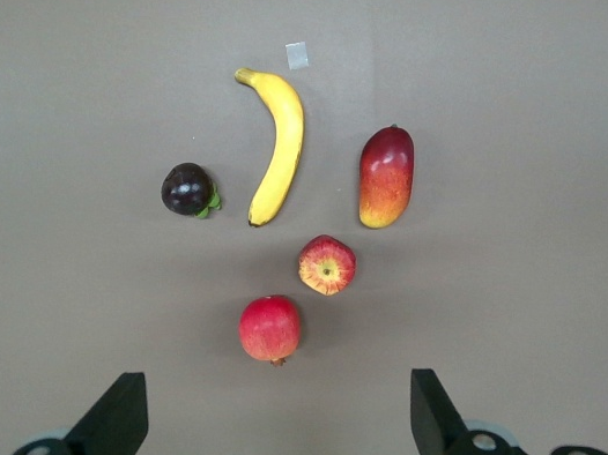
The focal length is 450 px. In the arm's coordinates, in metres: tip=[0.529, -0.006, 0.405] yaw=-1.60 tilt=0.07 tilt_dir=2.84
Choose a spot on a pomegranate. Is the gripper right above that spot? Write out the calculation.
Pomegranate: at (268, 321)
Where the gripper would land: (307, 210)
Error right in the image ≈ -0.048 m
Error up in the image ≈ -0.124 m
Image right, in the arm's axes = (cos(yaw), sin(yaw)) = (cos(-1.60), sin(-1.60)) = (-0.029, -1.000)
Image up, in the arm's axes = (-sin(yaw), cos(yaw)) = (1.000, -0.029)
Move = error right × image right + error up × image up = -0.048 × (-0.029, -1.000) + (-0.124) × (1.000, -0.029) = (-0.123, 0.052) m
Target = tip + move = (0.529, -0.006) + (-0.123, 0.052) = (0.406, 0.046) m
Length of the move = √((-0.123)² + 0.052²) = 0.134 m
Lined up (within 0.02 m)? 0.134 ≥ 0.02, so no
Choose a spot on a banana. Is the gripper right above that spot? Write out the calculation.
Banana: at (281, 99)
Where the gripper would land: (307, 210)
Error right in the image ≈ -0.026 m
Error up in the image ≈ 0.135 m
Image right, in the arm's axes = (cos(yaw), sin(yaw)) = (cos(-1.60), sin(-1.60)) = (-0.029, -1.000)
Image up, in the arm's axes = (-sin(yaw), cos(yaw)) = (1.000, -0.029)
Move = error right × image right + error up × image up = -0.026 × (-0.029, -1.000) + 0.135 × (1.000, -0.029) = (0.136, 0.022) m
Target = tip + move = (0.529, -0.006) + (0.136, 0.022) = (0.665, 0.016) m
Length of the move = √(0.136² + 0.022²) = 0.138 m
Lined up (within 0.02 m)? 0.138 ≥ 0.02, so no
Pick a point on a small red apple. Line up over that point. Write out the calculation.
Small red apple: at (325, 259)
Where the gripper would land: (307, 210)
Error right in the image ≈ 0.020 m
Error up in the image ≈ -0.048 m
Image right, in the arm's axes = (cos(yaw), sin(yaw)) = (cos(-1.60), sin(-1.60)) = (-0.029, -1.000)
Image up, in the arm's axes = (-sin(yaw), cos(yaw)) = (1.000, -0.029)
Move = error right × image right + error up × image up = 0.020 × (-0.029, -1.000) + (-0.048) × (1.000, -0.029) = (-0.049, -0.019) m
Target = tip + move = (0.529, -0.006) + (-0.049, -0.019) = (0.480, -0.025) m
Length of the move = √((-0.049)² + (-0.019)²) = 0.053 m
Already lined up (within 0.02 m)? 0.053 ≥ 0.02, so no
